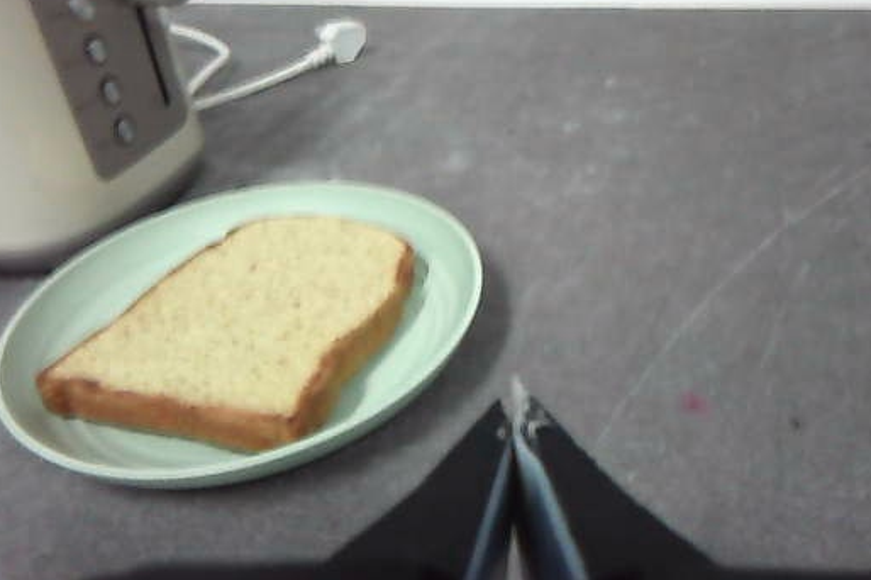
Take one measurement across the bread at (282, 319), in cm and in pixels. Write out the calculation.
True size ≈ 14.0 cm
Endpoints: (142, 428), (393, 234)
Size in pixels = √((393 - 142)² + (428 - 234)²) = 317 px
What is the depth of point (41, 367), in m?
0.315
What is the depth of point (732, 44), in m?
0.625
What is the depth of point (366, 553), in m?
0.081
